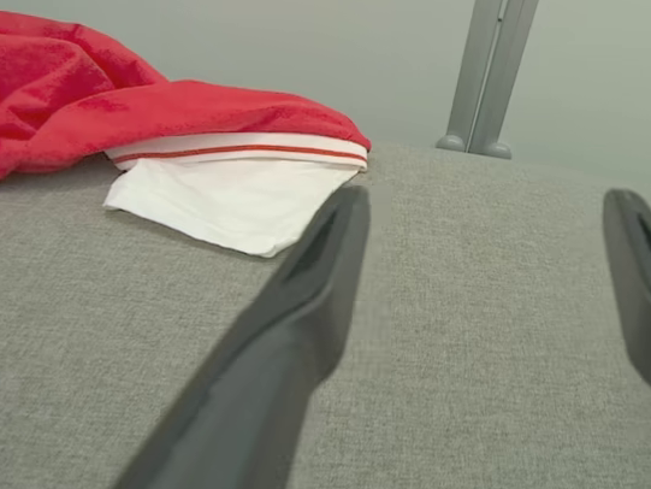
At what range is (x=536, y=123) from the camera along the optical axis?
0.737m

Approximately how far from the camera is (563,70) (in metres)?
0.689

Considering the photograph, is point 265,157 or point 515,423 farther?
point 265,157

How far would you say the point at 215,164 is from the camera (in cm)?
38.6

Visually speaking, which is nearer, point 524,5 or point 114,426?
point 114,426

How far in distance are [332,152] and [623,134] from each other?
0.521m

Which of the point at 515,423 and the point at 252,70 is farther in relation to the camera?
the point at 252,70

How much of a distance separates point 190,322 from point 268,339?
8.35 inches

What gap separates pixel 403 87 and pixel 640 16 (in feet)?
1.020

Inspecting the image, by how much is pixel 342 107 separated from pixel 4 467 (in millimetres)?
601

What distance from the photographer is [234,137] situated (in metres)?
0.388

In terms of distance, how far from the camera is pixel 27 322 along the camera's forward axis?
11.05 inches

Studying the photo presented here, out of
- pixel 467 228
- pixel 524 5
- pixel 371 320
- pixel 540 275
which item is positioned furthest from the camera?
pixel 524 5

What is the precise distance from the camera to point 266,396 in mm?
73

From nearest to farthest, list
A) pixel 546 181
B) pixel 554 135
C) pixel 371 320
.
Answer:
pixel 371 320
pixel 546 181
pixel 554 135

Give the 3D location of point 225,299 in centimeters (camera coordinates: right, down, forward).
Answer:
(-4.4, 2.4, 29.4)

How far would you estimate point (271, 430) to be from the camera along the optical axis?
0.241 ft

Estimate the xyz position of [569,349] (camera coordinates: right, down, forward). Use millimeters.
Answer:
(118, 53, 277)

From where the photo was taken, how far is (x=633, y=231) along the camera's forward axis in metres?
0.084

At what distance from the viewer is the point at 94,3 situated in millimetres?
730

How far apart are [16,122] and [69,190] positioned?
0.169ft

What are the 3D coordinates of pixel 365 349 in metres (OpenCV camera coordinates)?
(0.019, 0.047, 0.273)

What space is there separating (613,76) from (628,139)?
9.8cm
